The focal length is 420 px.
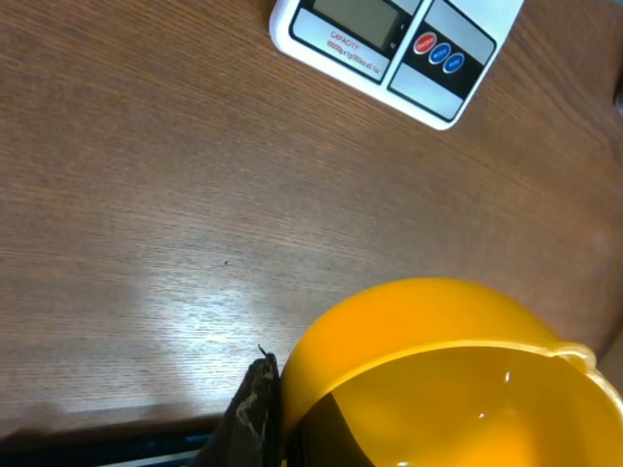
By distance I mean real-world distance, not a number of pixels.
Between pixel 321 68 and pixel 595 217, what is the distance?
456mm

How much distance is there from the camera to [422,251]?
36.1 cm

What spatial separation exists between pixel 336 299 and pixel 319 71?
0.554 feet

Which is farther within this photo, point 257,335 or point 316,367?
point 257,335

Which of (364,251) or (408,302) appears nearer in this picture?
(408,302)

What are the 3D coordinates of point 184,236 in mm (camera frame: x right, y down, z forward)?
(-71, 2, 234)

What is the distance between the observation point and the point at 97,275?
216 mm

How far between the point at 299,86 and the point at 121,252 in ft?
0.43

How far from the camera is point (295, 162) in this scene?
0.831 feet

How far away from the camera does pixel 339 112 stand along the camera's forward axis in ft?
0.84

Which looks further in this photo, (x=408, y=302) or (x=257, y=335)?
(x=257, y=335)

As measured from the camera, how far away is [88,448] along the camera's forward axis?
0.838ft

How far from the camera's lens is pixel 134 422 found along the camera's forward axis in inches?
10.66

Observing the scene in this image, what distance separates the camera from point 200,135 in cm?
21.5

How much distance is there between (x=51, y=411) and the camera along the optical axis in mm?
235

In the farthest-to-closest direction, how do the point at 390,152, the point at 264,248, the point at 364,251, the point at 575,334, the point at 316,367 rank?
the point at 575,334
the point at 364,251
the point at 390,152
the point at 264,248
the point at 316,367

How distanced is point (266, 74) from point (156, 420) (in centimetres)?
23.4

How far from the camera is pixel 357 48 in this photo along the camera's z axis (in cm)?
22.5

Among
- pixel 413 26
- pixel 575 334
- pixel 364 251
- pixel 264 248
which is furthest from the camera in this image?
pixel 575 334

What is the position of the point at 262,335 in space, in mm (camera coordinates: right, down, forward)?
(-35, 73, 301)

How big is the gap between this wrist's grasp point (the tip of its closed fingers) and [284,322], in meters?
0.21

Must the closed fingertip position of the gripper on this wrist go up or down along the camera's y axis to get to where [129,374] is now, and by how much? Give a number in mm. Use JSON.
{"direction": "down", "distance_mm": 53}

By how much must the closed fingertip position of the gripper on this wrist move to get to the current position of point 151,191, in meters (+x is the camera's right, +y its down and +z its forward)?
(-0.077, -0.055, 0.118)

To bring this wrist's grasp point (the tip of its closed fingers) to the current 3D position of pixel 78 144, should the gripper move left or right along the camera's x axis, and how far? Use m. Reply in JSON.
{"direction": "left", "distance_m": 0.101}

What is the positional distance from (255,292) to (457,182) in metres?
0.19

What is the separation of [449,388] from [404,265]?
0.832 ft

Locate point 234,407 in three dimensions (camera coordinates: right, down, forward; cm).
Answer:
(-1.3, 2.9, 6.9)
